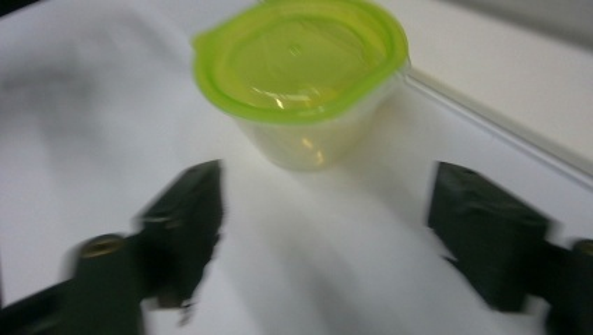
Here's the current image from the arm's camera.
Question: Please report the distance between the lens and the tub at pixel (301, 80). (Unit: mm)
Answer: Roughly 152 mm

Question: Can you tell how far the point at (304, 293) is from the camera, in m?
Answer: Roughly 0.144 m

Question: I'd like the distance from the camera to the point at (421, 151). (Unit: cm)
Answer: Roughly 18.1 cm

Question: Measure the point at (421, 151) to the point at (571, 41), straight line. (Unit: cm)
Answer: Roughly 12.4 cm

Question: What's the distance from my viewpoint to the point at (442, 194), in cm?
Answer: Roughly 8.5 cm

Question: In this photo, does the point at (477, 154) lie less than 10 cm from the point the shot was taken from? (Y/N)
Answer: N

